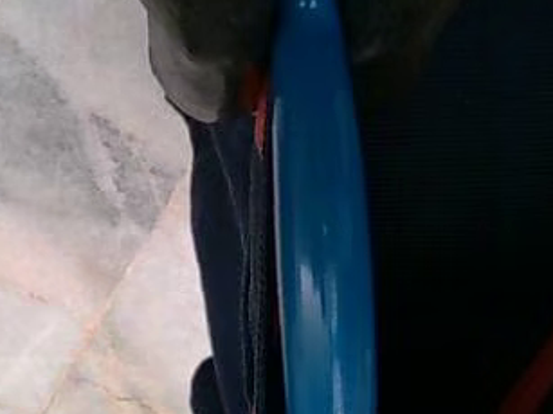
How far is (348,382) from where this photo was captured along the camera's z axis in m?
0.067

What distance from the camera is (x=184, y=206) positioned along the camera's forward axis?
2.438ft

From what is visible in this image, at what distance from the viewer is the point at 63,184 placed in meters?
0.731

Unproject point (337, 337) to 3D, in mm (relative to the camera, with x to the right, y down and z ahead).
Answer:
(6, 12, 66)

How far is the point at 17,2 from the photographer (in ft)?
2.206

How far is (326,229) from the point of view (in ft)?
0.212

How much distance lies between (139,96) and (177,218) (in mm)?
134

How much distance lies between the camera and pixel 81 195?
2.412 feet

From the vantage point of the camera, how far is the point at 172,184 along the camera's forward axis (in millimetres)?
736

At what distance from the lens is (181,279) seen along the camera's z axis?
2.530 ft

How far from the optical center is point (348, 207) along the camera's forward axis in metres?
0.065

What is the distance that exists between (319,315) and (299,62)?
0.076ft

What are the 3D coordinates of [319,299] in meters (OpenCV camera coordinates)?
(0.004, 0.008, 0.066)

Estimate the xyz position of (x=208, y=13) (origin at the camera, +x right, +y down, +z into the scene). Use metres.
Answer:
(-0.006, -0.018, 0.064)

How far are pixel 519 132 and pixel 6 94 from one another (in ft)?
2.178
